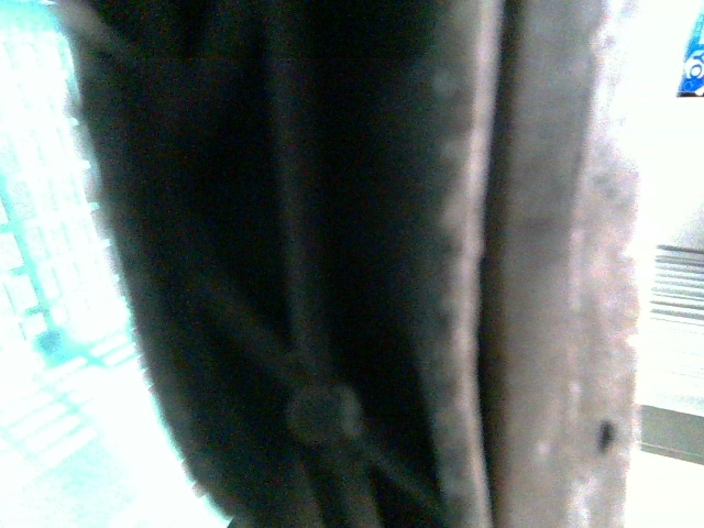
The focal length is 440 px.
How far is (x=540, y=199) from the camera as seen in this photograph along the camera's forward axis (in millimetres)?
69
